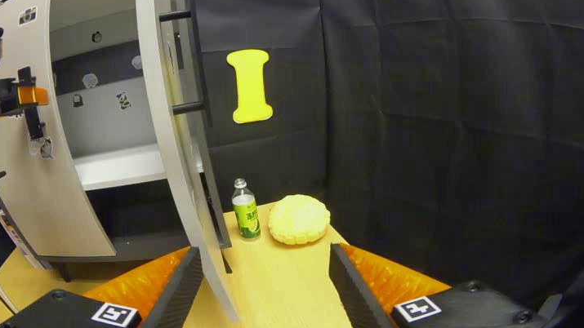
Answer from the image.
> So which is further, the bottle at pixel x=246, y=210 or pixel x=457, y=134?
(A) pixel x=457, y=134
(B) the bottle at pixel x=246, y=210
A
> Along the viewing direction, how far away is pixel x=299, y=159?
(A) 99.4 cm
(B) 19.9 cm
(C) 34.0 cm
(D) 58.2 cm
A
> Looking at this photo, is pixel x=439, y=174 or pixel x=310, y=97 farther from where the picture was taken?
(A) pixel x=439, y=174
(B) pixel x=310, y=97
B
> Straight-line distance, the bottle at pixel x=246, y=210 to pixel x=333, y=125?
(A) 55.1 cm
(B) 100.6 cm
A
